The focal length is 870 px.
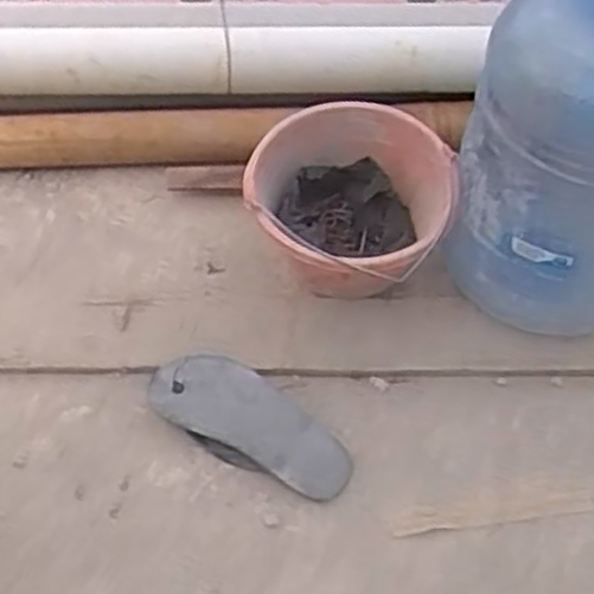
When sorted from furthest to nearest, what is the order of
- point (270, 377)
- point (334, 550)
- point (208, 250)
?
point (208, 250) → point (270, 377) → point (334, 550)

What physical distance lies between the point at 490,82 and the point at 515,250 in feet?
0.630

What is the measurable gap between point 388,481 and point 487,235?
12.35 inches

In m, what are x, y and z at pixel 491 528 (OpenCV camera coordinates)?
(0.224, 0.266, 1.011)

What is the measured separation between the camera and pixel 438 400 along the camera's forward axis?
1092 mm

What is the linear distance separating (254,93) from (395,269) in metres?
0.423

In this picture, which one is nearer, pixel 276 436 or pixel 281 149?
pixel 276 436

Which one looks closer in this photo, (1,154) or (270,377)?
(270,377)

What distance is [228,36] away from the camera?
1249 millimetres

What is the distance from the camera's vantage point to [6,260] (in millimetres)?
1200

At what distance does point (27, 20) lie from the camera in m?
1.264

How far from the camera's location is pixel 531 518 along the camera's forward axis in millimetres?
1023

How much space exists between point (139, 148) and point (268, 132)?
20.2 centimetres

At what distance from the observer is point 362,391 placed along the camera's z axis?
1094 mm

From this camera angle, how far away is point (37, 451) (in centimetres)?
105.7

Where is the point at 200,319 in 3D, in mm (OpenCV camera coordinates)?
(-126, 29, 1133)

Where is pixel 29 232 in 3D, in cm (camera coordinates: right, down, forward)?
(-38.4, -9.2, 123.1)

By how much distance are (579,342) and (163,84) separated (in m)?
0.674

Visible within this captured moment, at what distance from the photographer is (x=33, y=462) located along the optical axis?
1053 mm

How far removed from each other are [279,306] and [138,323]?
0.187 metres

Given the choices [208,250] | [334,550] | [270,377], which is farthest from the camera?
[208,250]

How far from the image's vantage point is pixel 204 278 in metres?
1.181

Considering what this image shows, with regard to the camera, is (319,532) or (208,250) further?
(208,250)
